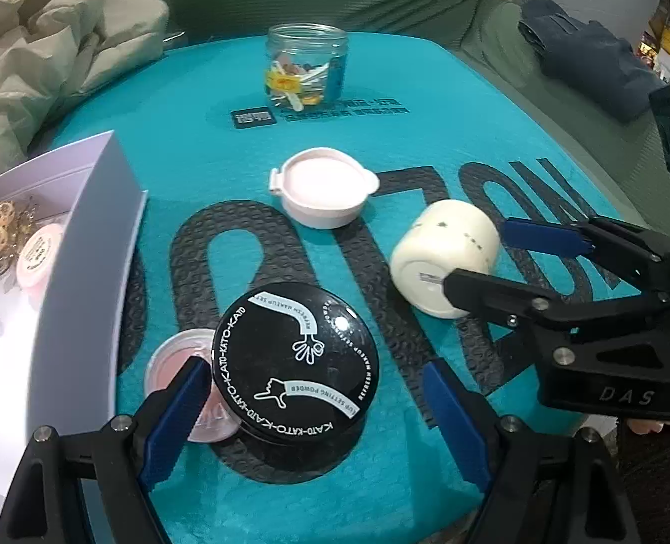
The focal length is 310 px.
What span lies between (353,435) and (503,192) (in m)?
0.237

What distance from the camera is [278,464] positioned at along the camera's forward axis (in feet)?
0.385

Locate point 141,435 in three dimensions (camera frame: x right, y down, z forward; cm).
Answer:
(-5.1, 4.4, 6.2)

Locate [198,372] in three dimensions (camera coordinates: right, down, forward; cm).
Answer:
(-4.9, 3.6, 9.9)

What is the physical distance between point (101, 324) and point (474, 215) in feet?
0.640

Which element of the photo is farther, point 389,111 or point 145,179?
point 389,111

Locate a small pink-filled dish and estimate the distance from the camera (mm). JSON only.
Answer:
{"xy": [167, 366], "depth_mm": 126}

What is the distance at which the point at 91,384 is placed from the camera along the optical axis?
3.92 inches

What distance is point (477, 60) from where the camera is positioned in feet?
1.822

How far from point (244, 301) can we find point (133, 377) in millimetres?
78

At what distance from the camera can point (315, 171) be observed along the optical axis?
195 mm

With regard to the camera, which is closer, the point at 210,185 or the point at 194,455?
the point at 194,455

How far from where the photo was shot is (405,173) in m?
0.234

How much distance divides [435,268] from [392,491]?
0.107 metres

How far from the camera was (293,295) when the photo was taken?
4.98 inches

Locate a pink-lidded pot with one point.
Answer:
(40, 253)

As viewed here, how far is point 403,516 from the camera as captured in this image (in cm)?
10.8

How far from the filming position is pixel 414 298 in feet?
0.520

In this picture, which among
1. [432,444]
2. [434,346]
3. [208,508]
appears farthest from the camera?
[434,346]
